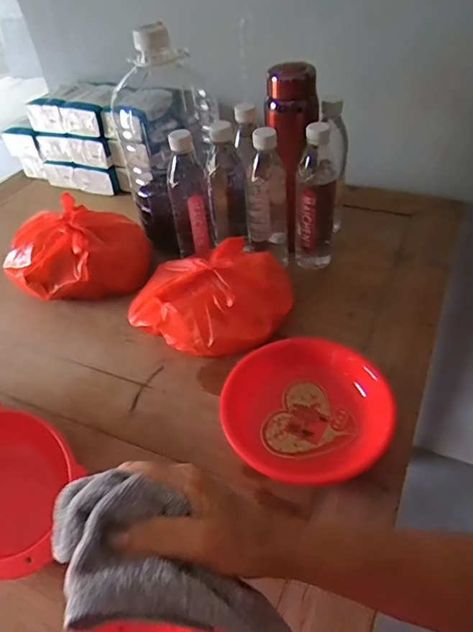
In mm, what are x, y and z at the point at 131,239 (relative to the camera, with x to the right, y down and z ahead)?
(-161, -117, 723)

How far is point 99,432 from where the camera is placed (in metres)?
0.572

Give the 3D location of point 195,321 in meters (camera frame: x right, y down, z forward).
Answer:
(-0.053, 0.007, 0.620)

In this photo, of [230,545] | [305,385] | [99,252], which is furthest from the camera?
[99,252]

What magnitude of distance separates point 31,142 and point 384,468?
0.934m

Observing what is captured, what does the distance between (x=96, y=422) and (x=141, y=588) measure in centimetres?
36.6

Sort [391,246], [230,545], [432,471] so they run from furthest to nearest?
[432,471]
[391,246]
[230,545]

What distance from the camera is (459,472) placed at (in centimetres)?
137.5

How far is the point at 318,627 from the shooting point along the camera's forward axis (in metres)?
0.408

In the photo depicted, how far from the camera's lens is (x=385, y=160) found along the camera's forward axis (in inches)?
43.21

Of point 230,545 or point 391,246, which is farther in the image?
point 391,246

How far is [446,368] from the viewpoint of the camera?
1214 mm

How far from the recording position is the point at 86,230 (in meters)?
0.706

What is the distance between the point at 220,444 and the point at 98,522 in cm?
28.6

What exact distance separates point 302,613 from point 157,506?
0.228 metres

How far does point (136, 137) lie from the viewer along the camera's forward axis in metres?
0.906

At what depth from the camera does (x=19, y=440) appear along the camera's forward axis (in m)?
0.528

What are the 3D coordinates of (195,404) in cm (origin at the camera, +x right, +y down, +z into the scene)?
(-5.1, 11.0, 58.8)

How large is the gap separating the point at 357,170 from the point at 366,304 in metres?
0.691

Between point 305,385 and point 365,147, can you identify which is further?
point 365,147

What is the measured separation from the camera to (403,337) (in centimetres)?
64.4

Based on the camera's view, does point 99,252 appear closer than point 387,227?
Yes

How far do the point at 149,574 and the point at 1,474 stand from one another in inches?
13.17
